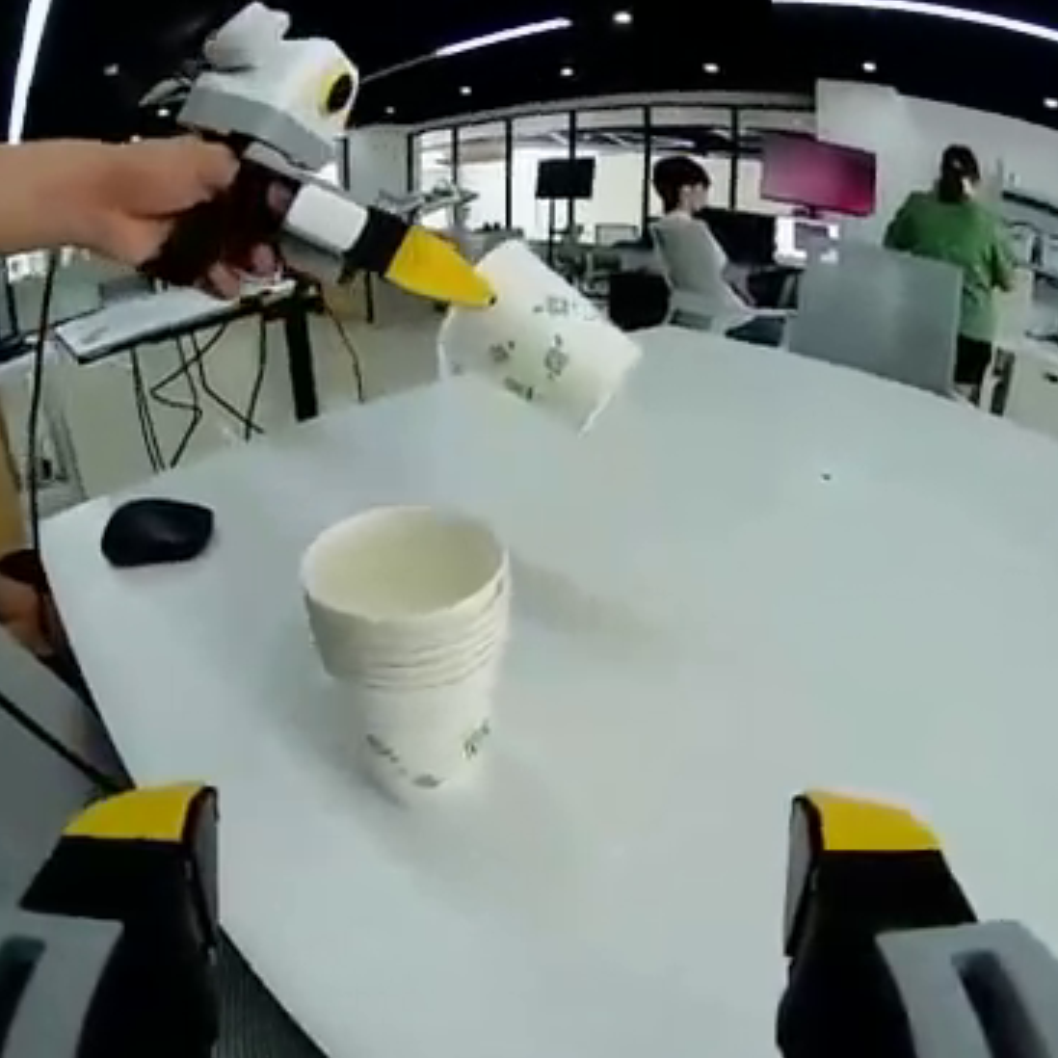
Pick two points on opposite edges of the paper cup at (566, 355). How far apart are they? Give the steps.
Actual size ≈ 7.0 cm
Edges: (486, 306), (617, 386)
Size in pixels = √((617 - 486)² + (386 - 306)²) = 153 px
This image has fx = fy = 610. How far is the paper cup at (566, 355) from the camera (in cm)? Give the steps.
Depth = focal length · actual size / size in pixels = 610 · 7.0 / 153 = 27.9 cm
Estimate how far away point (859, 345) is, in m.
1.327
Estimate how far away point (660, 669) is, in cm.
31.7
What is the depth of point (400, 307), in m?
4.734
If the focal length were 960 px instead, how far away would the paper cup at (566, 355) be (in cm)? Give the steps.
Depth = focal length · actual size / size in pixels = 960 · 7.0 / 153 = 43.9 cm
